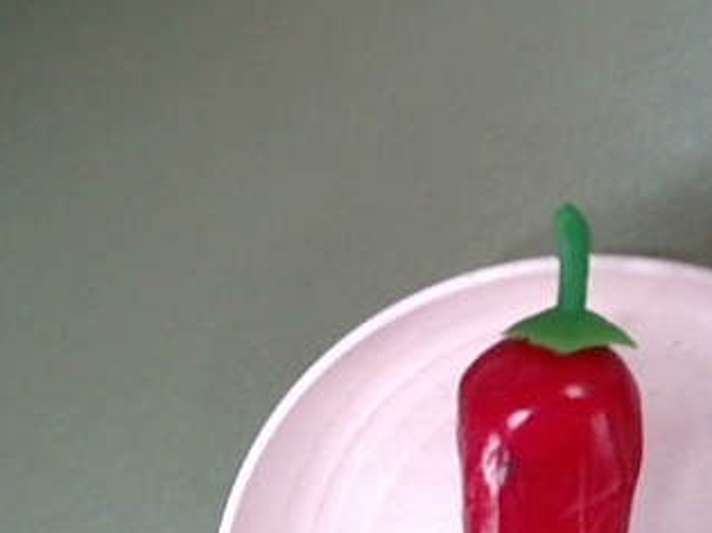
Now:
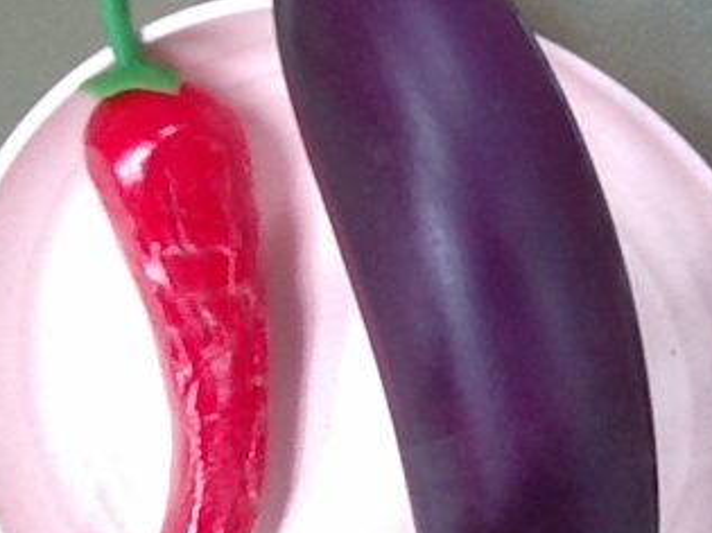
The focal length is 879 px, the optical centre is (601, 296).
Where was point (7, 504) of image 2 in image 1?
out of view
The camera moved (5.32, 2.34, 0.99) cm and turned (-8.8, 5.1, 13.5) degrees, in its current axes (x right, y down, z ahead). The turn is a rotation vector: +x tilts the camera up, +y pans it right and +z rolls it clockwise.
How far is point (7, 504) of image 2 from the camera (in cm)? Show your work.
In image 1: out of view, so can't triangulate
Estimated depth ≈ 21.7 cm
